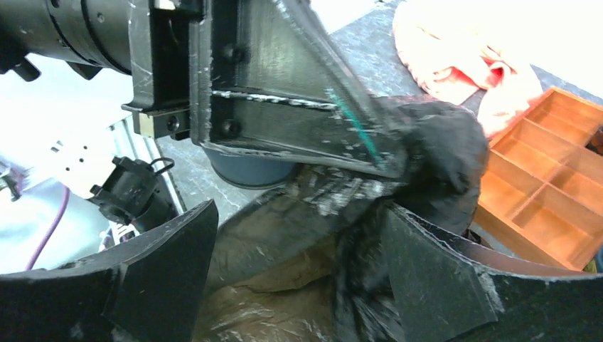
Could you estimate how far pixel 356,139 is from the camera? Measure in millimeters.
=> approximately 119 mm
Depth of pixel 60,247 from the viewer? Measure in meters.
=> approximately 0.548 m
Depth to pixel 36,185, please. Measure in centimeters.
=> approximately 64.4 cm
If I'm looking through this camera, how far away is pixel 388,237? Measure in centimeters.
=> approximately 13.6 cm
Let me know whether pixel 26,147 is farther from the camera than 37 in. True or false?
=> false
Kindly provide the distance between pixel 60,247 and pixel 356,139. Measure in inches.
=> approximately 25.3 in
